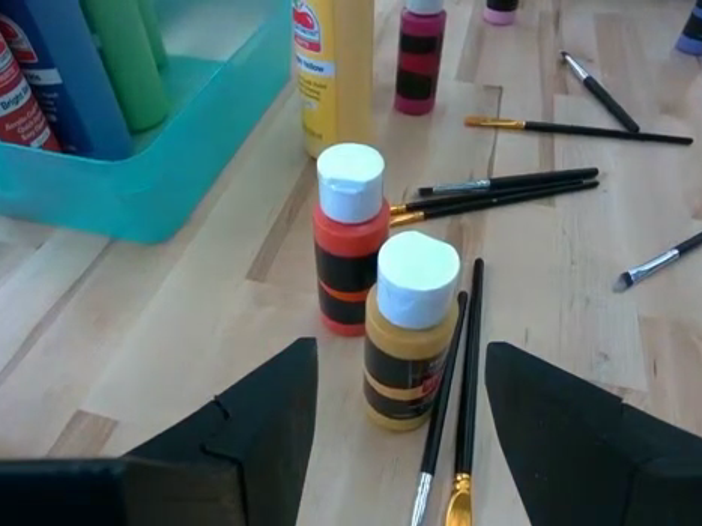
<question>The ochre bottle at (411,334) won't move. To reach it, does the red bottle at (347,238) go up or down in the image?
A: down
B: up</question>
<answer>A</answer>
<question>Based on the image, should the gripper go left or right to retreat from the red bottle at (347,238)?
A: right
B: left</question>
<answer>A</answer>
